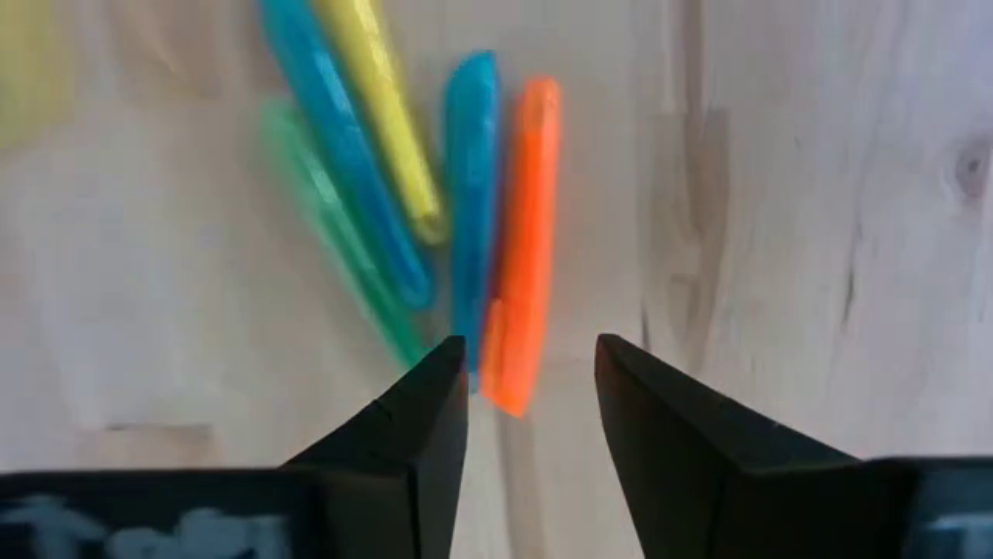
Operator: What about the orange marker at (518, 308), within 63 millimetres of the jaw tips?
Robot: yes
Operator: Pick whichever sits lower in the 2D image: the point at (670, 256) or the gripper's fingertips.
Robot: the gripper's fingertips
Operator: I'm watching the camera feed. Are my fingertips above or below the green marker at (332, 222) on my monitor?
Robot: below
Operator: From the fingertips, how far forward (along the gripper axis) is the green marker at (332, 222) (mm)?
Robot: ~34 millimetres
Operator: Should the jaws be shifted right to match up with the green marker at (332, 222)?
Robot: no
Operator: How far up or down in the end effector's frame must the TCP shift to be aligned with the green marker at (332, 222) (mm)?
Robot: up by 22 millimetres
